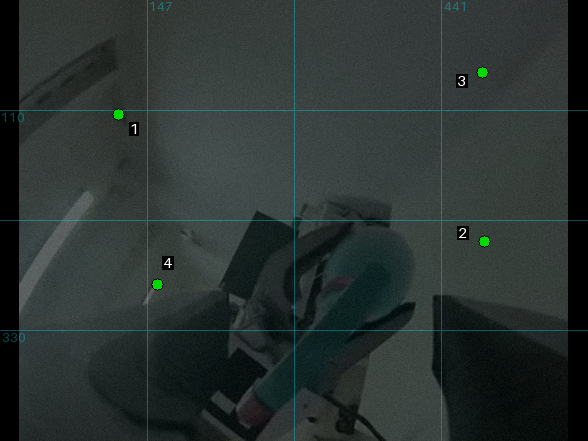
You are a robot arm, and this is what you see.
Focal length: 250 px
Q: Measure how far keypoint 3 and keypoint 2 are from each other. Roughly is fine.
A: 102 centimetres.
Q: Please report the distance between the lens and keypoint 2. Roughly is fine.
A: 36 centimetres.
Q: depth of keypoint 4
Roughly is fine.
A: 492 centimetres.
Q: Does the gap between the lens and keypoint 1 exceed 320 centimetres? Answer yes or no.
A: No.
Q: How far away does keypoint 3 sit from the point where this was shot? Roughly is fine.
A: 85 centimetres.
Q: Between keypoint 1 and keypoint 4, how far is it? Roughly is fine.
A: 374 centimetres.
